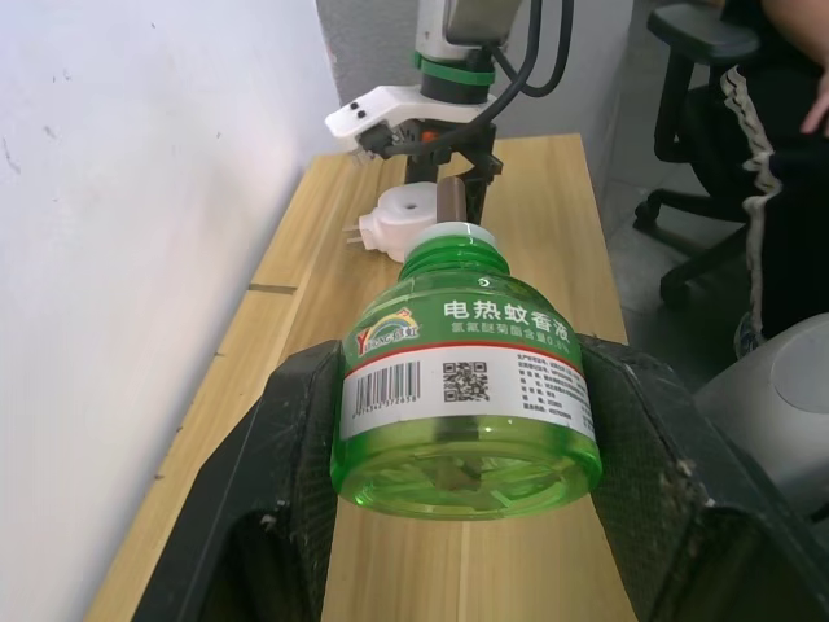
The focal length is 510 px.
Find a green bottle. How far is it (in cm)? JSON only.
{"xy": [464, 424], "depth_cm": 6.6}
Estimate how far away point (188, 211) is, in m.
0.389
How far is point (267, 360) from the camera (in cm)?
36.8
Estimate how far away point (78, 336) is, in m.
0.289
